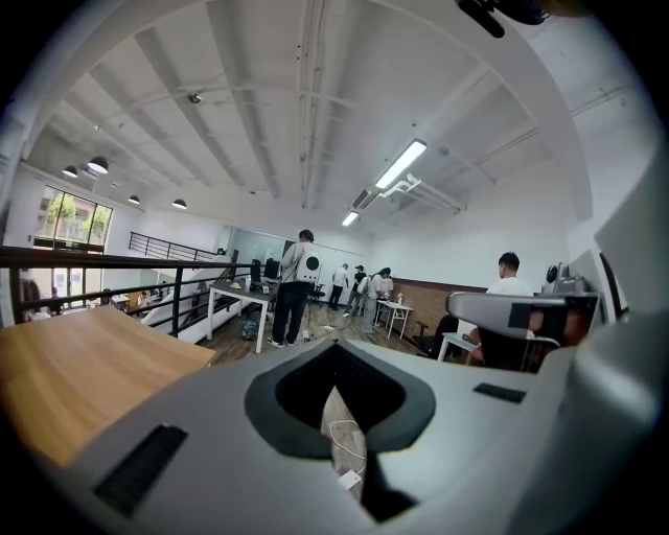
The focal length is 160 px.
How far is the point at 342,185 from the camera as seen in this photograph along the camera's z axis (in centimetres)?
362.1

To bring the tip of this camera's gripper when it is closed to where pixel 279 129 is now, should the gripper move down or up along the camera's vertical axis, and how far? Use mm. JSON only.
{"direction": "up", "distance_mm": 2422}

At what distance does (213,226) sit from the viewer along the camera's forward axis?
420.3cm

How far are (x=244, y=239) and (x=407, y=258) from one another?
5004 millimetres

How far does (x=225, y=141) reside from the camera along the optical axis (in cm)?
238.9

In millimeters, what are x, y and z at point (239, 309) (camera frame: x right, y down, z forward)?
(-1741, 858, 2592)

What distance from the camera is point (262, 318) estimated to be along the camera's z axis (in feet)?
5.671

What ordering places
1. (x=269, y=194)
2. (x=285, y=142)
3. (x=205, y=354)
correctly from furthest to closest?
(x=269, y=194) > (x=285, y=142) > (x=205, y=354)

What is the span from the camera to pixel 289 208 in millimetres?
5068

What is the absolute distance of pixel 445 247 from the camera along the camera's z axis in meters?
2.589

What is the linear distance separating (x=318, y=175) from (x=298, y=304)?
2.959 metres

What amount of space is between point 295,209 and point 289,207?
0.739 feet

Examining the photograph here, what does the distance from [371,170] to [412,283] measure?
2633mm

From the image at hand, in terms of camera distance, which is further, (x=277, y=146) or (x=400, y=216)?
(x=400, y=216)

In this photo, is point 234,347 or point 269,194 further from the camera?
point 269,194

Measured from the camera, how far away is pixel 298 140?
7.967ft

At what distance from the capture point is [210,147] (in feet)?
7.753

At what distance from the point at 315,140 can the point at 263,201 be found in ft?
10.585

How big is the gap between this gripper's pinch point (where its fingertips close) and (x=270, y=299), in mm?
1914

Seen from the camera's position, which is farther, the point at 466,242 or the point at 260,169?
the point at 260,169

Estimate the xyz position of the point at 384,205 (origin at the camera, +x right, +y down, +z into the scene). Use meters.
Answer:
(1.296, -1.511, 3.814)

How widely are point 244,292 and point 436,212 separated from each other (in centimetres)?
379.6

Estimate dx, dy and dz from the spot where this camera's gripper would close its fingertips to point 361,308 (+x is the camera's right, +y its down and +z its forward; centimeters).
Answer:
(83.1, 134.5, 458.6)

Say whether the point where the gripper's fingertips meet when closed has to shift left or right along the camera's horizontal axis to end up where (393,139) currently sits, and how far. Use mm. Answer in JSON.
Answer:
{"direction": "right", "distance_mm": 898}

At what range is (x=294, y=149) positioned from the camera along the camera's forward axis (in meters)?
2.700

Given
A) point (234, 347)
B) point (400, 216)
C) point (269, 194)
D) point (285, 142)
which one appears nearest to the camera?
point (234, 347)

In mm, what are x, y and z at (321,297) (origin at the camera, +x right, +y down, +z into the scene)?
(-431, 1158, 5293)
